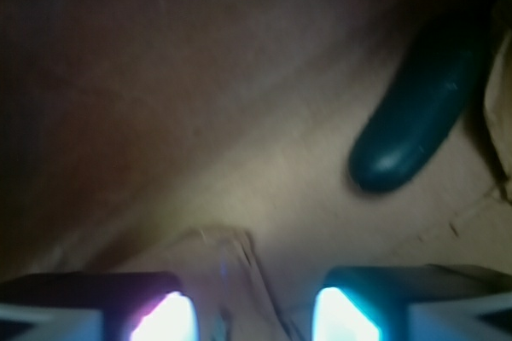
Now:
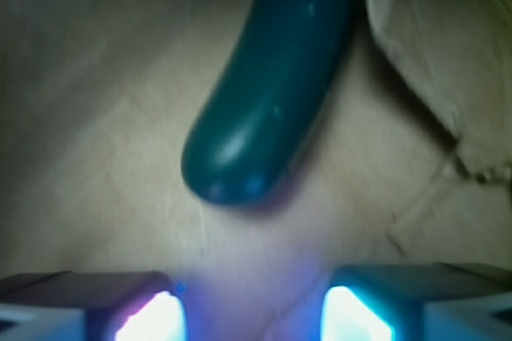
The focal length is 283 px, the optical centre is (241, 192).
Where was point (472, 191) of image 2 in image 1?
[505, 208]
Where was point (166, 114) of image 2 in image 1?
[326, 115]
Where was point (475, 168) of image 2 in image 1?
[511, 196]
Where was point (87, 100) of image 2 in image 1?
[273, 93]
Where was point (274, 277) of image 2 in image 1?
[378, 235]
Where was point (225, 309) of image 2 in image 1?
[345, 248]
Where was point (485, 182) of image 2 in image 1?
out of view
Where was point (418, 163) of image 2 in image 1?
[479, 184]
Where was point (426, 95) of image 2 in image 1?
[498, 146]
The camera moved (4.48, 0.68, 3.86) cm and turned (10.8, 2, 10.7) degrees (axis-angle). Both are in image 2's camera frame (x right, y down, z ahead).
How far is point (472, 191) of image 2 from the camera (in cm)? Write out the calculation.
Same point in image 1: (505, 208)
Lens distortion: too large to triangulate
Depth ≈ 6.3 cm
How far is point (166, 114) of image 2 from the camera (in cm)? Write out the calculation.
Same point in image 1: (326, 115)
Lens distortion: small
Without the rotation = (326, 115) rotated by (-10.8, -2, -10.7) degrees = (302, 158)
Disparity in x = 302 - 166 = 136 px
Pixels from centre = 302 - 241 = 61 px
Depth = (focal length * move right - pixels from centre * move ahead) / disparity = (283 * 4.48 - 61 * 3.86) / 136 = (1267.84 - 235.46) / 136 = 1032.38 / 136 = 7.6 cm
